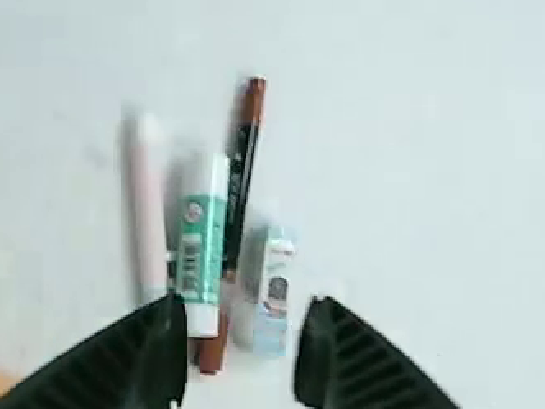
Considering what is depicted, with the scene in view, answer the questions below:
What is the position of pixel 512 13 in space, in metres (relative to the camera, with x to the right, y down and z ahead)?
(0.146, -0.117, 0.474)

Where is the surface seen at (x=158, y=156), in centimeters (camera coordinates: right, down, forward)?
(-5.7, -2.4, 37.1)

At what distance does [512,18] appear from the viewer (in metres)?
0.473

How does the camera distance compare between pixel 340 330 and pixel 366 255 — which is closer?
pixel 340 330

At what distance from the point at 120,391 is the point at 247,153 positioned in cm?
28.7

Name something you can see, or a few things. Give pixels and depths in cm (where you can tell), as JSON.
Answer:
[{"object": "brown pen", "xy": [242, 158], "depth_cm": 38.9}, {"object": "small boxed eraser", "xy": [270, 281]}, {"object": "glue stick", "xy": [201, 240]}, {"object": "white pen", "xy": [148, 207]}]

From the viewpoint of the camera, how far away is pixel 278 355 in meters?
0.383

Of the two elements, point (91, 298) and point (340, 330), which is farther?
point (91, 298)

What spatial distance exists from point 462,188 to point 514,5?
0.121 m

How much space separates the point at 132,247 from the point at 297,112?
0.117m

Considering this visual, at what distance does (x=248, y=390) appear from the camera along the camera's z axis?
14.76 inches

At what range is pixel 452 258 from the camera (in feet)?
1.436

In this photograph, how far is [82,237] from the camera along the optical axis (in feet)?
1.163

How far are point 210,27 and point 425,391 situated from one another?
31.0 centimetres

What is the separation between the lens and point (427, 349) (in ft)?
1.386

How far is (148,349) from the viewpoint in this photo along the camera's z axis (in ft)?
0.387

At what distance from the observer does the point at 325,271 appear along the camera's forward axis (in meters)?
0.406

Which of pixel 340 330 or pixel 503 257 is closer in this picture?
pixel 340 330
